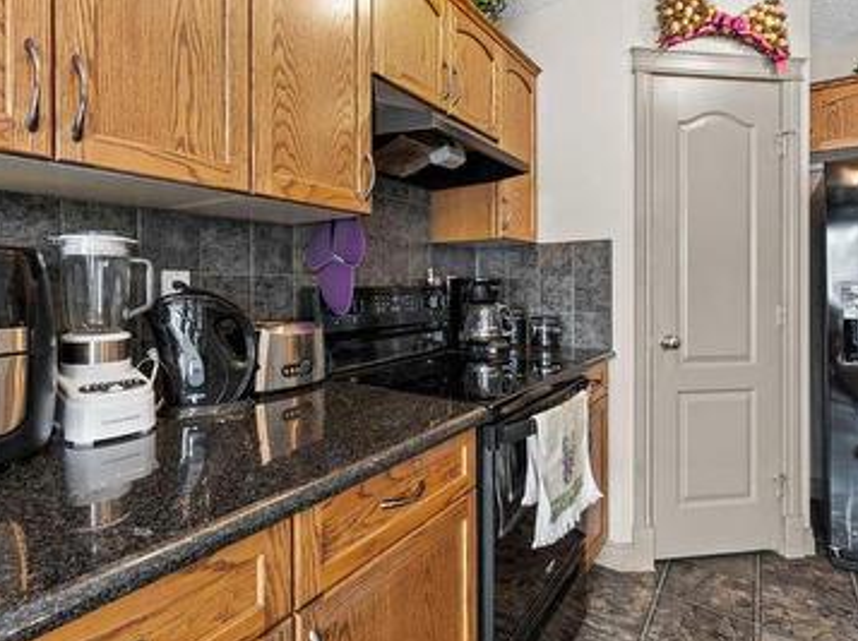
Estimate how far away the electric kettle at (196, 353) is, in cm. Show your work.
Edge pixels: (192, 286), (192, 408)
Real size ~ 26.8 cm
Apparent size = 408 - 286 = 122 px
Focal length ~ 540 px
Depth = focal length * real size / apparent size = 540 * 26.8 / 122 = 118.6 cm
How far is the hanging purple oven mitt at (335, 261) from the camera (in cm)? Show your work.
Edge pixels: (338, 218), (338, 316)
Real size ~ 31.7 cm
Apparent size = 316 - 218 = 98 px
Depth = focal length * real size / apparent size = 540 * 31.7 / 98 = 174.7 cm
